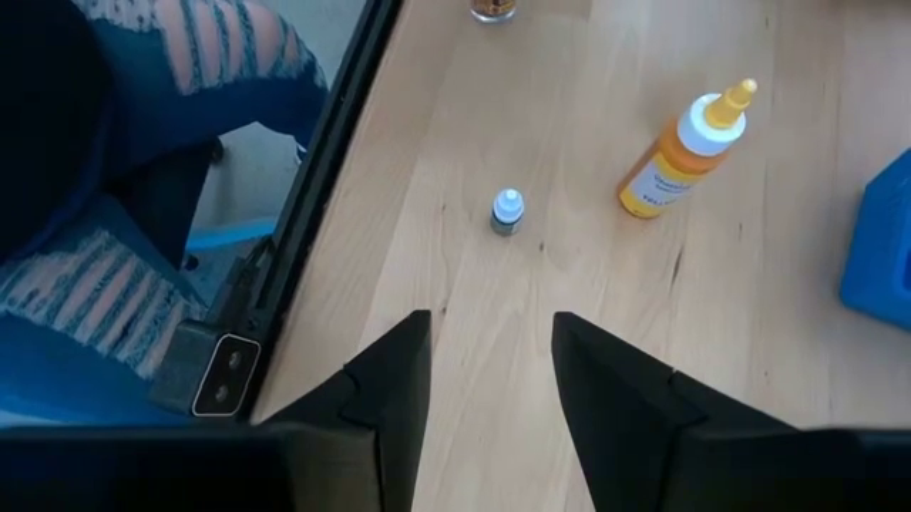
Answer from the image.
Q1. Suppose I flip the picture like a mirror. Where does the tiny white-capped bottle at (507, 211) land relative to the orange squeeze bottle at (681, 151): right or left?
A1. Right.

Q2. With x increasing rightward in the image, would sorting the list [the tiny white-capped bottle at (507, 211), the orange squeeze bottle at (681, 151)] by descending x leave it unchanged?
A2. No.

